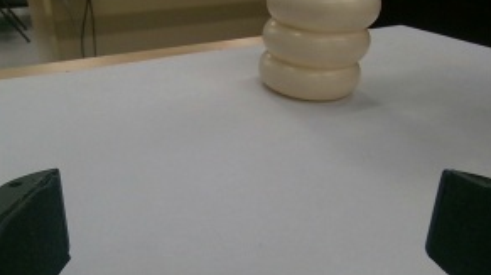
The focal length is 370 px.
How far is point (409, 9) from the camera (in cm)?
101.5
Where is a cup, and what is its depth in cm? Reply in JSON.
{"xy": [316, 32], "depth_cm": 32.4}
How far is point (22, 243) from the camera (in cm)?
7.2
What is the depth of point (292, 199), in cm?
23.3
